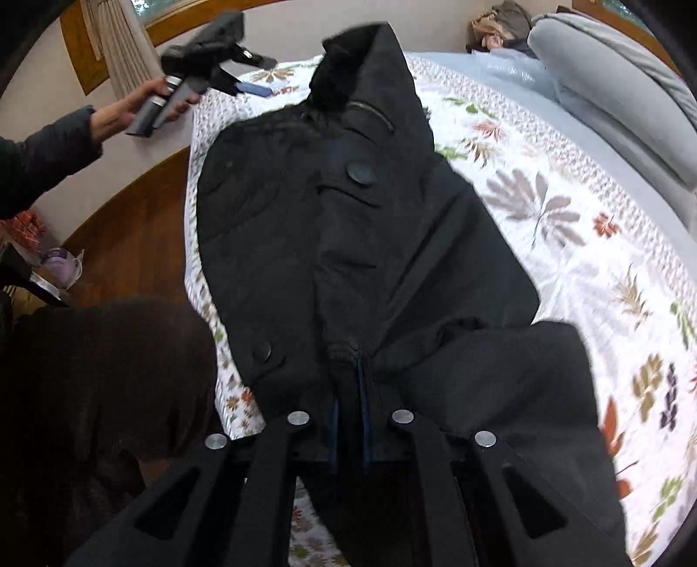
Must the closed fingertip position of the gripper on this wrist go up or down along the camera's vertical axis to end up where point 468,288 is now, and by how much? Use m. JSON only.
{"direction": "up", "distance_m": 0.042}

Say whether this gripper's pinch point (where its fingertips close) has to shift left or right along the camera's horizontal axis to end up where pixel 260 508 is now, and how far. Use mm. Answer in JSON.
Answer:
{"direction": "left", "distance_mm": 21}

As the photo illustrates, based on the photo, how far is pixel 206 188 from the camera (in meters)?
0.273

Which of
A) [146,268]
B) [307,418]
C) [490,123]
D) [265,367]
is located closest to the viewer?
[307,418]

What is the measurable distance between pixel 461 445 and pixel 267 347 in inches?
5.43

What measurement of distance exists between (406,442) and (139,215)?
5.754 feet

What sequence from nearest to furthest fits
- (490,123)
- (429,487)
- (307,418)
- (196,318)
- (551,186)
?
(429,487) < (307,418) < (196,318) < (551,186) < (490,123)

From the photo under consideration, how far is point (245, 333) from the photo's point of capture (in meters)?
0.183

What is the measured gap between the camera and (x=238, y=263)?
21.6cm

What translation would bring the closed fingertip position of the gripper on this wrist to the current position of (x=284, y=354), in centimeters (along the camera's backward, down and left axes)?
(-3.8, 0.1, 4.2)

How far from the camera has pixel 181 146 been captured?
1053mm

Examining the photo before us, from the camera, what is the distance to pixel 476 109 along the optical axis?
390 mm

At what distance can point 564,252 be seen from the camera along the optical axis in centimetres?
22.3

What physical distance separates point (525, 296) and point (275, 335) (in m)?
0.198

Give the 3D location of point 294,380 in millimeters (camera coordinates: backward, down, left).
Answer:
(-157, 51, 33)

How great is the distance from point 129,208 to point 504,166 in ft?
5.897

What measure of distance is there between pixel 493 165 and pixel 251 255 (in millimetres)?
329

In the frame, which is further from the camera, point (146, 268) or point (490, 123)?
point (146, 268)

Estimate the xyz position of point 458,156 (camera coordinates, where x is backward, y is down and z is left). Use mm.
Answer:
(-302, -188, -149)

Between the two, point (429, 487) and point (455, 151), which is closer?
point (429, 487)

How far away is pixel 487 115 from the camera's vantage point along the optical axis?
1.248 ft

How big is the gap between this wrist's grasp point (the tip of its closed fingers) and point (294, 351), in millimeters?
52

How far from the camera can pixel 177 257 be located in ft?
3.257

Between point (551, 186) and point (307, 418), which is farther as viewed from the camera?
point (551, 186)

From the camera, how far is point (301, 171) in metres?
0.258

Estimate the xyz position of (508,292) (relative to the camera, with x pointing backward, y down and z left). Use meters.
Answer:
(-0.181, -0.003, -0.124)

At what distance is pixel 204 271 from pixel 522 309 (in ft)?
0.902
